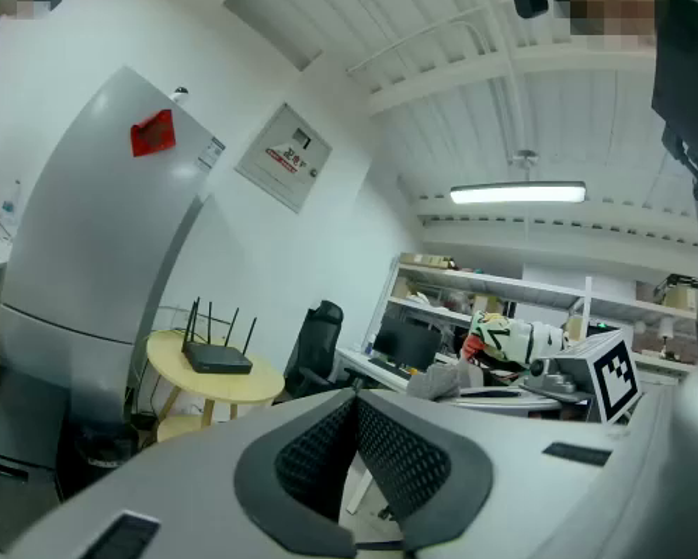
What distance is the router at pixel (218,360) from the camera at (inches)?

roughly 28.1in

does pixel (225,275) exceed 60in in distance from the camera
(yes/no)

no

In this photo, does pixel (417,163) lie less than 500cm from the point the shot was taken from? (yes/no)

yes

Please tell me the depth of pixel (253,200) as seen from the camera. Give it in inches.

roughly 46.4in

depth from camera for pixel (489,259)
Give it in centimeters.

roughly 300.2cm

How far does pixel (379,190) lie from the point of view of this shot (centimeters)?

roughly 240.0cm

